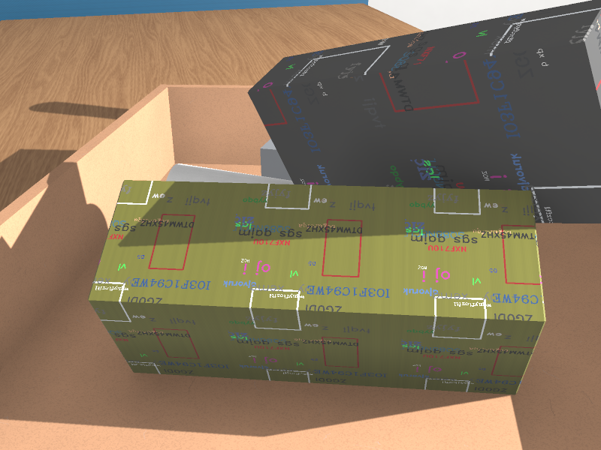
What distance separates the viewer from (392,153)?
1.211 ft

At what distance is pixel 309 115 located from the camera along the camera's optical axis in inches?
15.06

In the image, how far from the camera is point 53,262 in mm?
444

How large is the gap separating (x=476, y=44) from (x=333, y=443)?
18.7 centimetres

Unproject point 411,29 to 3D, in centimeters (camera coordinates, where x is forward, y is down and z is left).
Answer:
(135.6, -36.1, -20.4)

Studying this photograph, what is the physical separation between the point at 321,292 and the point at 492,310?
0.071m

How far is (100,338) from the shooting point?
0.414m

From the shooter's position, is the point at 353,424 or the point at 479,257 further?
the point at 353,424

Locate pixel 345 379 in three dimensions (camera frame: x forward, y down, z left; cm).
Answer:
(36.4, 7.6, -2.2)

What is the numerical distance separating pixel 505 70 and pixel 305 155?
13.2cm

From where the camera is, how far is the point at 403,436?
33.4 cm

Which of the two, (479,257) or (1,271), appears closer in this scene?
(479,257)

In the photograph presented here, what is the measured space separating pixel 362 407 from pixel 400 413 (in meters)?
0.018

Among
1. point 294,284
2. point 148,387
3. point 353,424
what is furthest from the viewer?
point 148,387

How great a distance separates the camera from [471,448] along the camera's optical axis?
32.6cm

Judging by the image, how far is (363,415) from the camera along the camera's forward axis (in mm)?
348

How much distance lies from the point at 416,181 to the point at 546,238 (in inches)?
7.54

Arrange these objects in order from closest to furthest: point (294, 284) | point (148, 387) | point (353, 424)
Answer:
point (294, 284) → point (353, 424) → point (148, 387)

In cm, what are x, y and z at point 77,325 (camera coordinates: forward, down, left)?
(42.7, 5.8, 12.9)

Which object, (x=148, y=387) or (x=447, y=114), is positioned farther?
(x=148, y=387)

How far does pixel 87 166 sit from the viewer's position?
0.489m

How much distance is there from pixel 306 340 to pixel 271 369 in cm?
3.9

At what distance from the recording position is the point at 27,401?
36.3cm
